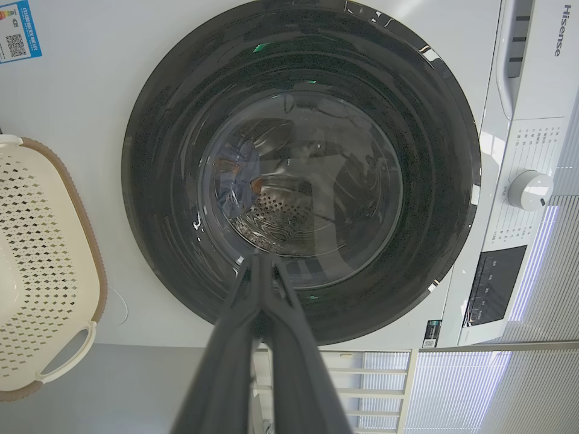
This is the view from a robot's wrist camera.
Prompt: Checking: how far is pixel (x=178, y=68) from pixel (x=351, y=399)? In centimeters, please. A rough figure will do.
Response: About 153 centimetres apart.

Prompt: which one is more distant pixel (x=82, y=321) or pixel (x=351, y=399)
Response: Looks like pixel (x=351, y=399).

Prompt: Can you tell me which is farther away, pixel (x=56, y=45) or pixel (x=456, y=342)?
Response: That's pixel (x=456, y=342).

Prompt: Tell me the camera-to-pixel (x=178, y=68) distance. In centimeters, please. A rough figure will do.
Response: Pixel (x=178, y=68) sits about 30 centimetres away.

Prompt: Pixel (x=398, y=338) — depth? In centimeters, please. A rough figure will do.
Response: Maybe 48 centimetres.

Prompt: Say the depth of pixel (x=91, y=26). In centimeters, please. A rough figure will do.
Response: Approximately 31 centimetres.

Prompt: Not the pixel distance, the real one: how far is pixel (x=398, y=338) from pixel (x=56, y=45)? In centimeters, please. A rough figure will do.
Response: Roughly 63 centimetres in a straight line.

